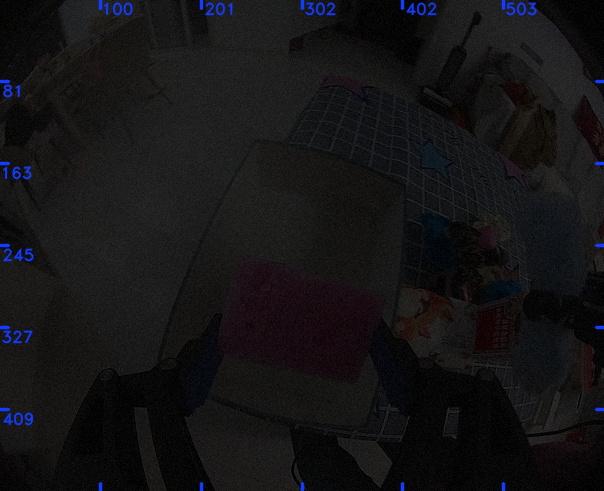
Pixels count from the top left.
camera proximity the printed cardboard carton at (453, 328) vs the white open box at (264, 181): The printed cardboard carton.
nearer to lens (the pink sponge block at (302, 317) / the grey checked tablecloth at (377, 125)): The pink sponge block.
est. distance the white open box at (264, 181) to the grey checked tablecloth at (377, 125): 314 millimetres.
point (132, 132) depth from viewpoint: 1148 millimetres.
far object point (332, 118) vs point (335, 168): Point (332, 118).
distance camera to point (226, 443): 672 millimetres.
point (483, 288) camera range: 290 millimetres.
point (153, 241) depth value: 911 millimetres.
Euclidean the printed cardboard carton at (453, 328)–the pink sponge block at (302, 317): 248 millimetres.
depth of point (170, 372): 67 millimetres.
